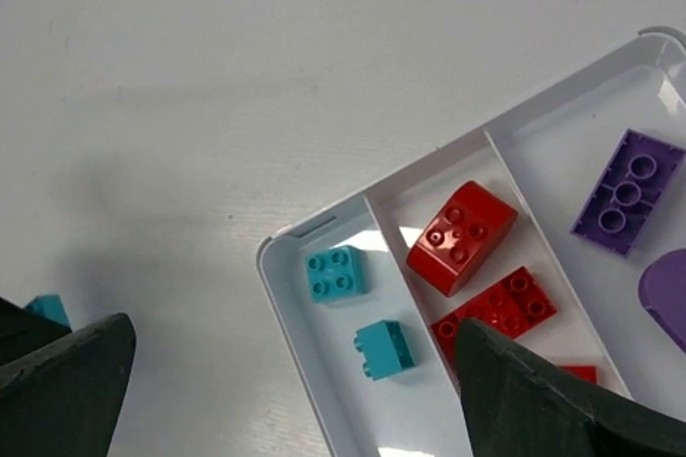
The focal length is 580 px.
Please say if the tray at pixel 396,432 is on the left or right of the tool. right
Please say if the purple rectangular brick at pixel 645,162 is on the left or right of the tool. right
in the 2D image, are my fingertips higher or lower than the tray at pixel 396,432 higher
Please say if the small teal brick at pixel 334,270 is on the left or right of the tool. right
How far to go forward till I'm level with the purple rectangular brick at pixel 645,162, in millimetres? 156 millimetres
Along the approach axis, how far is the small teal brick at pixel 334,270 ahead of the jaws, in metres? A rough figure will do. 0.15 metres
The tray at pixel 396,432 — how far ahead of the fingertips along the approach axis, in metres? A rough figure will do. 0.07 metres
